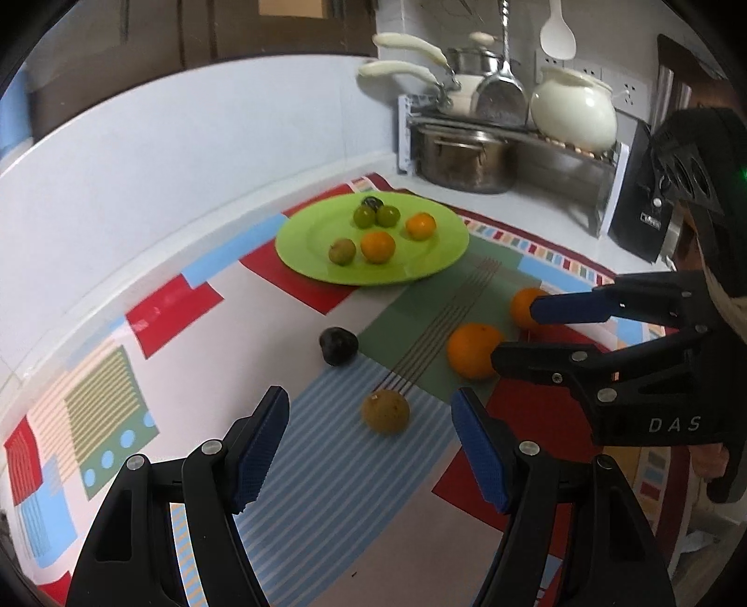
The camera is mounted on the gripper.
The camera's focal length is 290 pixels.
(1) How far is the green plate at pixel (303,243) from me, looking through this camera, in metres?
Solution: Close to 0.314 m.
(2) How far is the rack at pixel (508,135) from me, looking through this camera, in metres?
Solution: Close to 0.349 m.
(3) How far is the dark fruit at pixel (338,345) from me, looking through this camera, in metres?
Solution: Close to 0.196 m.
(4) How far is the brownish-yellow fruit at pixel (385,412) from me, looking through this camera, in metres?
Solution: Close to 0.158 m.
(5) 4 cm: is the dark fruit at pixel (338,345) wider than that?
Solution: no
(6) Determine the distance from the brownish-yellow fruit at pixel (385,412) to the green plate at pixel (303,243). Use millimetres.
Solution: ~225 mm
